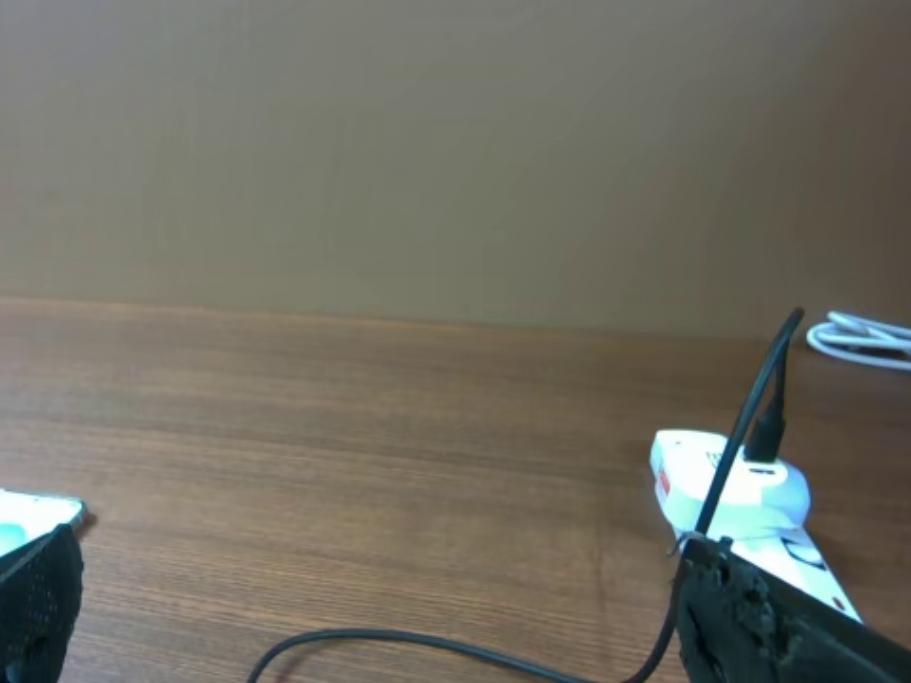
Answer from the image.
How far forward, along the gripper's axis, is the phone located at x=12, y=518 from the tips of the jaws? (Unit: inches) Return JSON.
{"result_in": 8.3}
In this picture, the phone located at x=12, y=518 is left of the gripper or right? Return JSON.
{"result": "left"}
